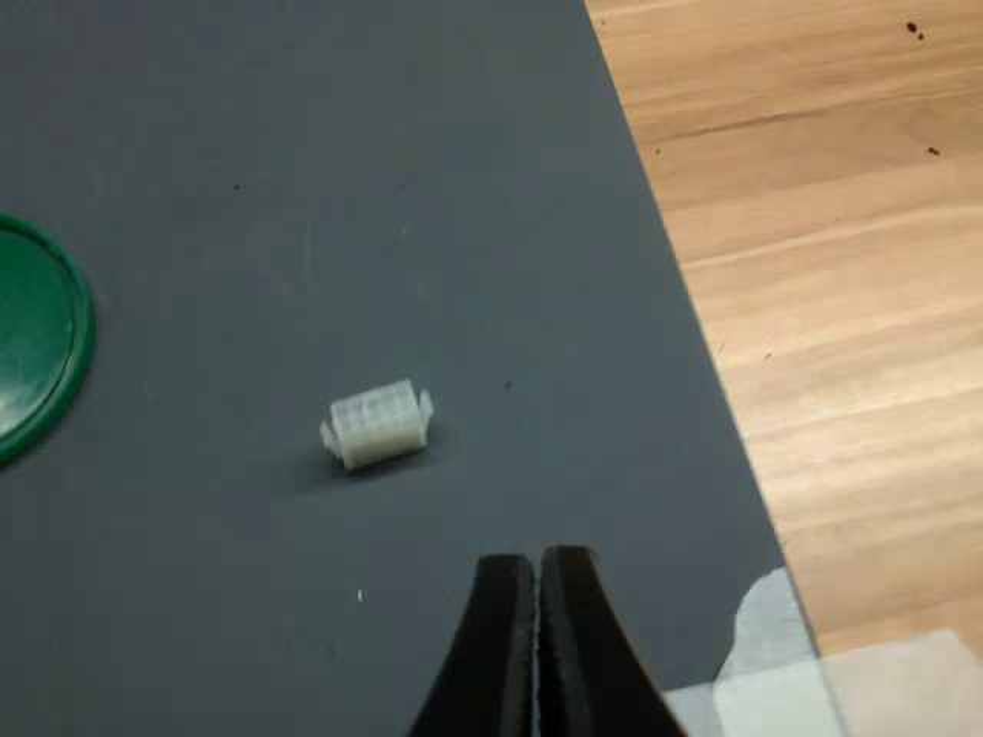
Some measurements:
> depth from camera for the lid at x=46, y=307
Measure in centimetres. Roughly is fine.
27cm
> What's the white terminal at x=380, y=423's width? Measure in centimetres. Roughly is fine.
2cm
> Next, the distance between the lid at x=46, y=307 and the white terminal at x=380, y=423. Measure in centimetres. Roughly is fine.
11cm
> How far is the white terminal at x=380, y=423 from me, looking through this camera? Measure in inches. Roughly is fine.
10in
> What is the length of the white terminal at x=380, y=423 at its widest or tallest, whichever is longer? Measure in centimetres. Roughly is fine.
3cm
